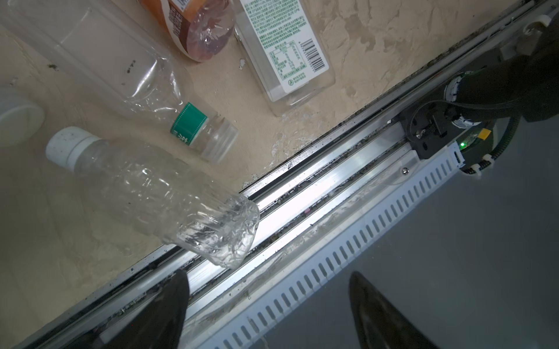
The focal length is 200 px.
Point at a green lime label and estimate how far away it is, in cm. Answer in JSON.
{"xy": [191, 119], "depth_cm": 16.1}
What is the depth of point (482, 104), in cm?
22.2
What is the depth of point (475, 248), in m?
0.293
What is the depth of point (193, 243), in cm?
15.3
